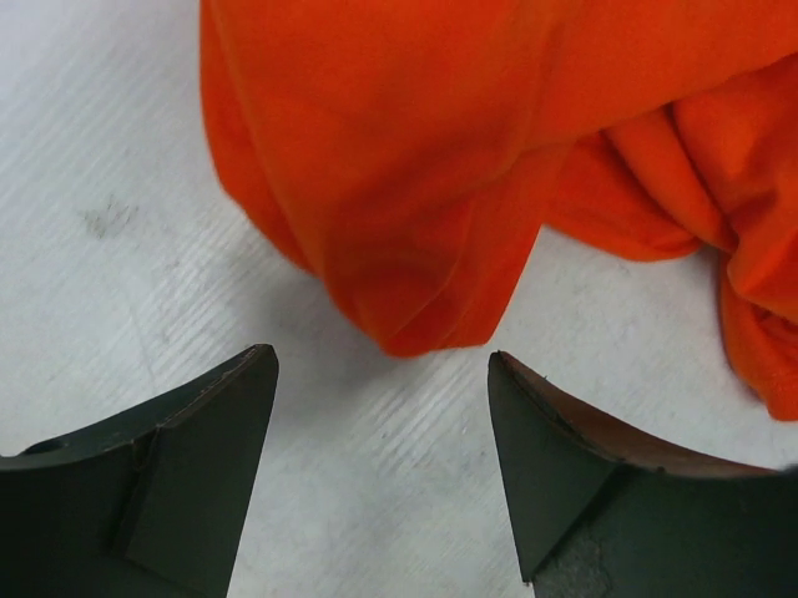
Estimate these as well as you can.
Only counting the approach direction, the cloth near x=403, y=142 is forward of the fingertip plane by 1.1 inches.
